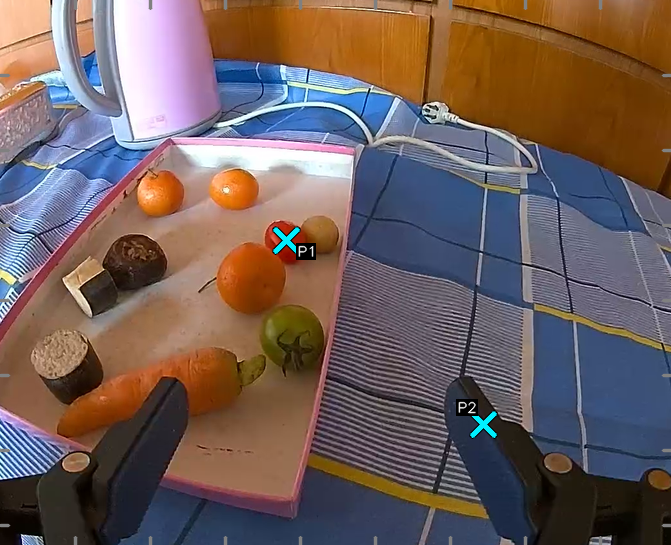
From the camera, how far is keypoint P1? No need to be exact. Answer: 26 cm
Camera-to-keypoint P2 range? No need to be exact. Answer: 9 cm
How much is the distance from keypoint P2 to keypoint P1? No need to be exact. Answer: 19 cm
